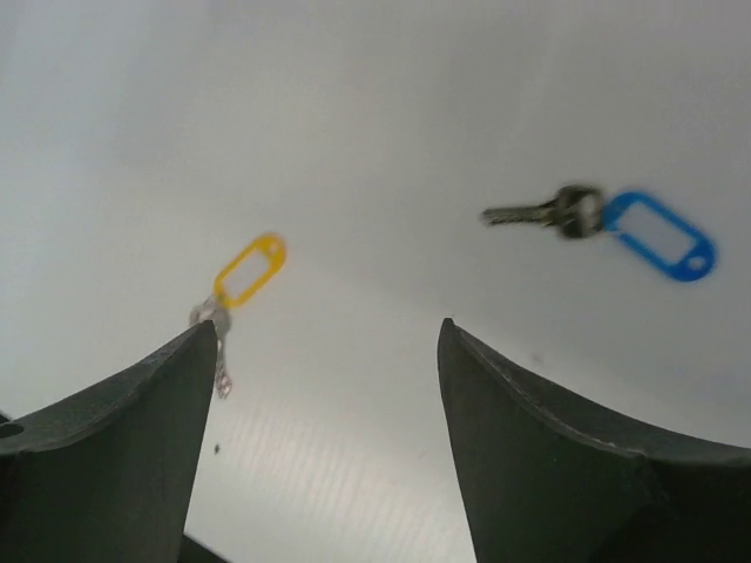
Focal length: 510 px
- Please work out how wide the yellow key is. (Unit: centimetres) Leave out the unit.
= 2.2
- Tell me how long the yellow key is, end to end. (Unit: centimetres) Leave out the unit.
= 5.0
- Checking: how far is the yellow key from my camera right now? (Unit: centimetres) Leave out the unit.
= 28.4
